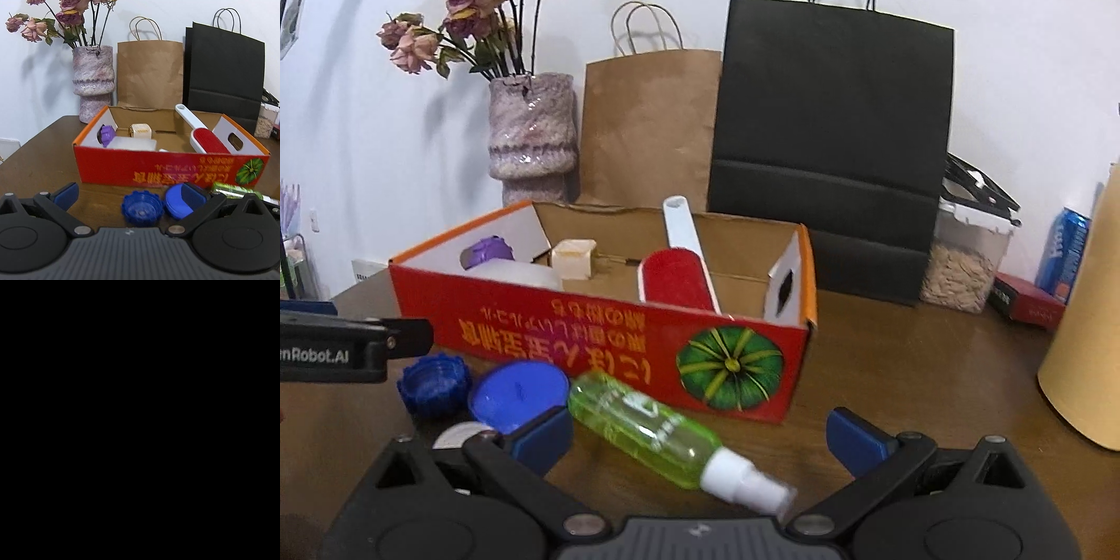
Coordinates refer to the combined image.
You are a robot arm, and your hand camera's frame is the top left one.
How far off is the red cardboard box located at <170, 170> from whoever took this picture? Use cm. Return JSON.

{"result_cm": 22.6}

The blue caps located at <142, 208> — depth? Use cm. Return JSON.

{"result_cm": 19.1}

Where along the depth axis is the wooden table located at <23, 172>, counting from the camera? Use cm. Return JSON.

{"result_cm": 25.4}

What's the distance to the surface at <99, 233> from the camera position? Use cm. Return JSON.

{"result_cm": 5.6}

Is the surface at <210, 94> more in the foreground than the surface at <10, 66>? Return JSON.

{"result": true}

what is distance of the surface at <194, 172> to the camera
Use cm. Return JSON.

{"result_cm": 22.8}

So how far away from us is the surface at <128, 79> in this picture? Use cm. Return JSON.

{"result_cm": 47.8}

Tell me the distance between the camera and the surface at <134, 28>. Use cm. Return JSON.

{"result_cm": 44.6}

